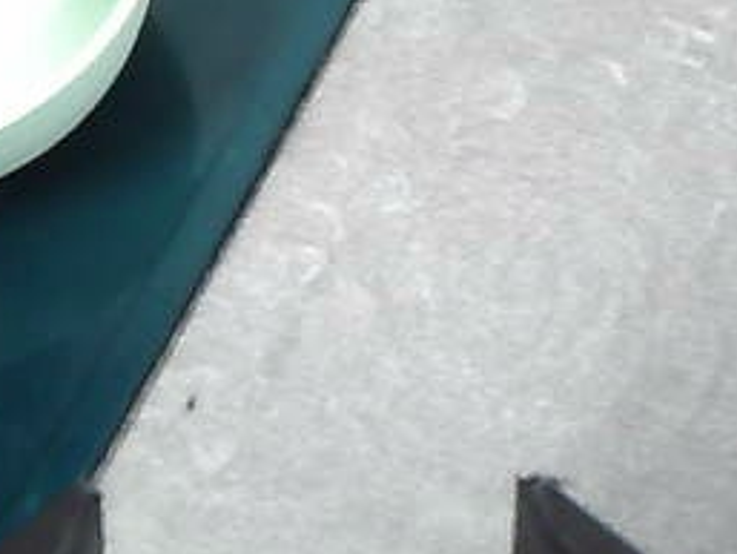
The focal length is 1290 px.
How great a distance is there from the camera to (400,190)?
33.7cm

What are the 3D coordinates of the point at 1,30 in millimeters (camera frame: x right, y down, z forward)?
(-97, -65, 335)

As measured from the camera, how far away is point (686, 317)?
32.6 cm

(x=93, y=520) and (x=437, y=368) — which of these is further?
(x=437, y=368)

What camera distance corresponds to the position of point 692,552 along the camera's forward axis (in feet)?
0.993

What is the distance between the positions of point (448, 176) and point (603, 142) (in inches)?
1.67

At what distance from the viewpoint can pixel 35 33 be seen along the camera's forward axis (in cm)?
33.3

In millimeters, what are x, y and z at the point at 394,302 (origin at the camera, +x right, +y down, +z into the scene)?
(6, 6, 324)

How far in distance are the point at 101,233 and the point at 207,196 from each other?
28mm

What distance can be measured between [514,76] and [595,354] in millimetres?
81

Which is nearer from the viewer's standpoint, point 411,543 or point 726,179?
point 411,543

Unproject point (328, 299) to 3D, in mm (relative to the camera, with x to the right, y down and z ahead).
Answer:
(-10, 6, 324)

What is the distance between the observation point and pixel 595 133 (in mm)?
346

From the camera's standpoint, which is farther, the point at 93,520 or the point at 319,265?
the point at 319,265

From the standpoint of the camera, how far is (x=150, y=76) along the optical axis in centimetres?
34.4

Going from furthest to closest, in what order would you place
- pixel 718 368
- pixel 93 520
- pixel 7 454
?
1. pixel 718 368
2. pixel 7 454
3. pixel 93 520

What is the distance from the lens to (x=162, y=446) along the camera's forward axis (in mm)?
307

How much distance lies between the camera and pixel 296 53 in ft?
1.132

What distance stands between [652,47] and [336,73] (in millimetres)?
87

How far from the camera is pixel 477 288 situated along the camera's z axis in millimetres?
326

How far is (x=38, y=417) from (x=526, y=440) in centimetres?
11.5

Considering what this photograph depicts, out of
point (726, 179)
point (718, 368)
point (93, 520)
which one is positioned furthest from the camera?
point (726, 179)

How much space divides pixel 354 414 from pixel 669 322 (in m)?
0.081
